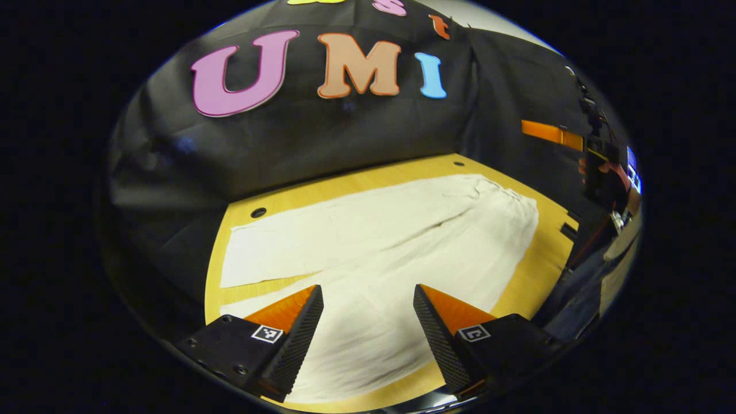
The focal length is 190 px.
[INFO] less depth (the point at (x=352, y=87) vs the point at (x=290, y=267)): point at (x=290, y=267)
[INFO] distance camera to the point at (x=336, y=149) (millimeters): 571
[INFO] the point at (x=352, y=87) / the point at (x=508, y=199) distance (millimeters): 672
